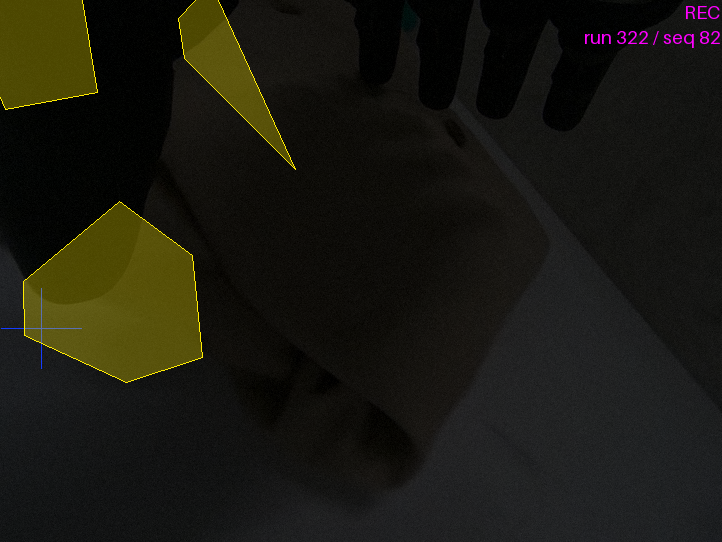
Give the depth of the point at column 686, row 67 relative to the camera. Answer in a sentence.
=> The point at column 686, row 67 sits 60.2 centimetres from the camera.
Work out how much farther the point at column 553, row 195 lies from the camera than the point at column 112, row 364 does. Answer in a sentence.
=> The depth of the point at column 553, row 195 minus the depth of the point at column 112, row 364 comes out to 58.6 centimetres.
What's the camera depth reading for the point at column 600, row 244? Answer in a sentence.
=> The point at column 600, row 244 has a depth from the camera of 66.5 centimetres.
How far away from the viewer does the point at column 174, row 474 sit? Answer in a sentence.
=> The point at column 174, row 474 has a depth from the camera of 12.3 centimetres.
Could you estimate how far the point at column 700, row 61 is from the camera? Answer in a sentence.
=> The depth of the point at column 700, row 61 is 59.1 centimetres.
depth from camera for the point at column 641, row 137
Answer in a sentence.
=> The camera sees the point at column 641, row 137 at a depth of 63.4 centimetres.
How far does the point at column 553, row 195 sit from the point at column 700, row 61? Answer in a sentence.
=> Between the point at column 700, row 61 and the point at column 553, row 195, the distance is 24.9 centimetres.
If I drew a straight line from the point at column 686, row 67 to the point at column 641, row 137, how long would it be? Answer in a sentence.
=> As the crow flies, the point at column 686, row 67 to the point at column 641, row 137 is 10.1 centimetres.
